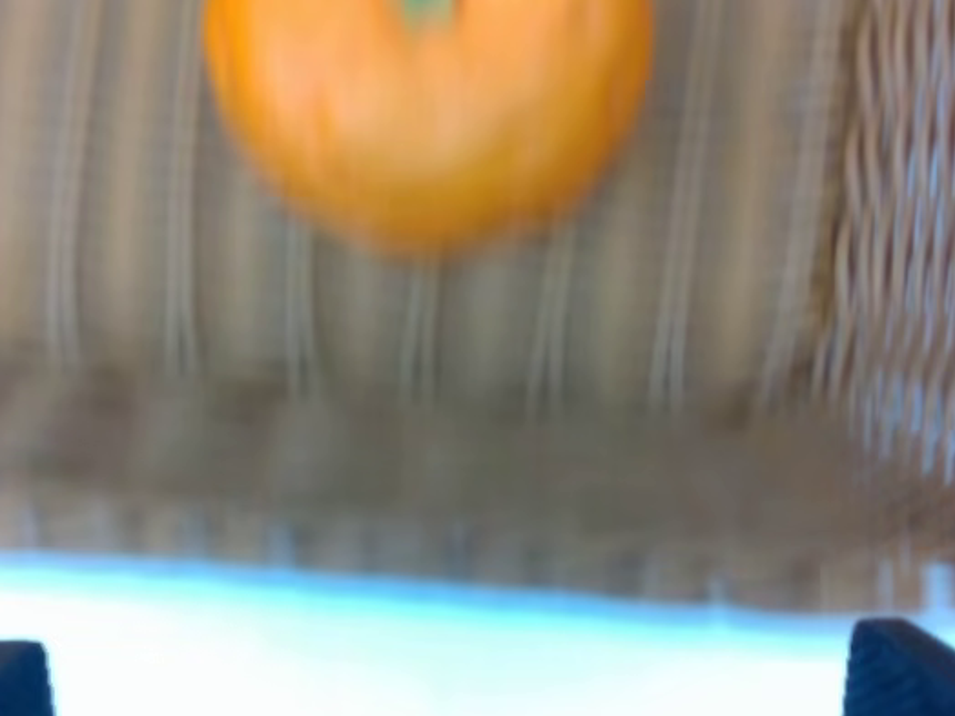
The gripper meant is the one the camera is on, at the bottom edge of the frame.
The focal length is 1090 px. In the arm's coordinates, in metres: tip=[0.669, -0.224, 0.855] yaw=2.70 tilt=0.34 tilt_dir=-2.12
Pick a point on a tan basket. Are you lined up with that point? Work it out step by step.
Tan basket: pixel (709, 392)
Where the gripper would land: (422, 579)
Gap right in the image ~ 0.068 m
Gap up in the image ~ 0.027 m
Image right, in the arm's axes = (cos(yaw), sin(yaw)) = (cos(2.70), sin(2.70)) = (-0.904, 0.427)
Image up, in the arm's axes = (-sin(yaw), cos(yaw)) = (-0.427, -0.904)
Move = gap right * image right + gap up * image up = 0.068 * (-0.904, 0.427) + 0.027 * (-0.427, -0.904) = (-0.073, 0.005) m
Goal = tip + move = (0.669, -0.224) + (-0.073, 0.005) = (0.596, -0.219) m
Distance to move = sqrt((-0.073)**2 + 0.005**2) = 0.073 m
Lined up (within 0.02 m)? 0.073 >= 0.02, so no
